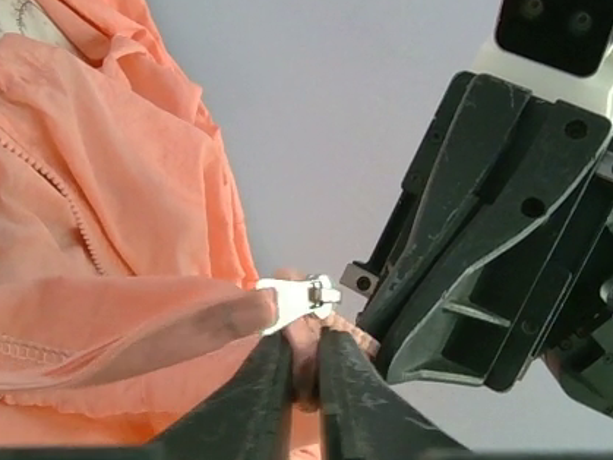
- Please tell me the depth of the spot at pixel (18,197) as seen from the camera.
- 25.5 cm
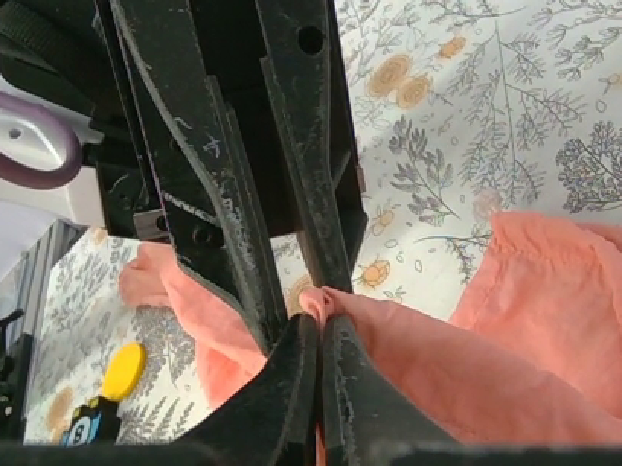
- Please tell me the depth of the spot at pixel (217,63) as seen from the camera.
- 19.5 cm
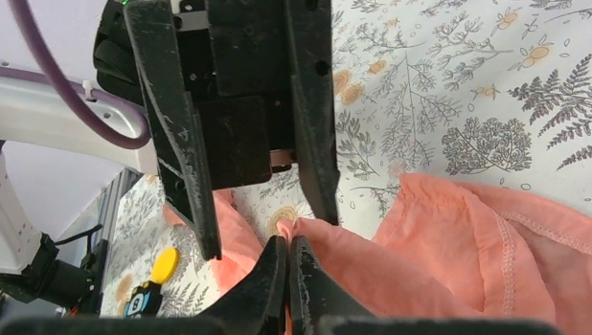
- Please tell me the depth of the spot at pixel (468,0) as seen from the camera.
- 41.0 cm
